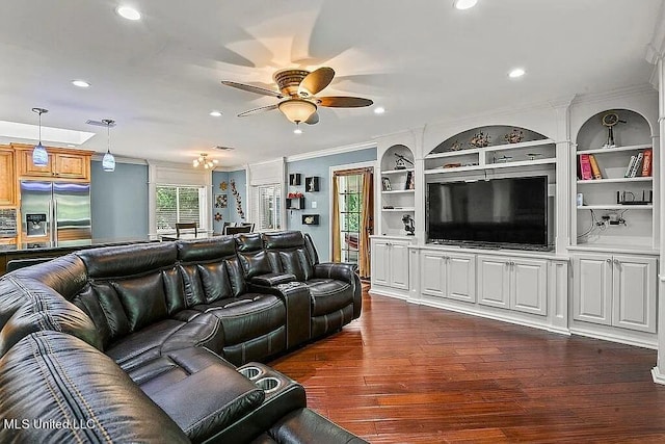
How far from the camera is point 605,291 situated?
3.71 m

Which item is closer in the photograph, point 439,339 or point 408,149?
point 439,339

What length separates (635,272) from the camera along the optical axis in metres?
3.52

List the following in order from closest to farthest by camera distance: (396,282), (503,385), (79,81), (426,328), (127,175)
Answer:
(503,385) < (79,81) < (426,328) < (396,282) < (127,175)

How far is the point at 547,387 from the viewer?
2697mm

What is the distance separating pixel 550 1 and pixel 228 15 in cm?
196

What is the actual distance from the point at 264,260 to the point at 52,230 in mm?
4694

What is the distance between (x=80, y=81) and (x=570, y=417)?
15.7ft

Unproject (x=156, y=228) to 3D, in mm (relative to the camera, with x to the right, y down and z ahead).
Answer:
(-4178, 148, 8477)

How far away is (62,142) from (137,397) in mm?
7519

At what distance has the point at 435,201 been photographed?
515 centimetres

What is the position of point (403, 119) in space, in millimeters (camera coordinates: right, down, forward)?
(971, -1404, 4875)

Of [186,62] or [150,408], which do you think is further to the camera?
[186,62]

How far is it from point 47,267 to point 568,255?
15.3 ft

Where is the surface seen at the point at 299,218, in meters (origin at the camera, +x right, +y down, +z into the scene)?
(-0.73, -0.07, 7.98)

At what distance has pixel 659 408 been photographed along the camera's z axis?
2.41m

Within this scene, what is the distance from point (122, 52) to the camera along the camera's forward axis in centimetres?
275

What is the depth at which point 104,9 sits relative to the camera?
7.08 feet

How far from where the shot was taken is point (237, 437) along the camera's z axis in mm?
1265

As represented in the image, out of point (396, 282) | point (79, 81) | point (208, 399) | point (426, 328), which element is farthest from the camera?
point (396, 282)

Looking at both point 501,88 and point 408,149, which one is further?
point 408,149

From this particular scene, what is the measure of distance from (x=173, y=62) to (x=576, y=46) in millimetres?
3181

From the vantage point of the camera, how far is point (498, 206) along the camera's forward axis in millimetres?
4539
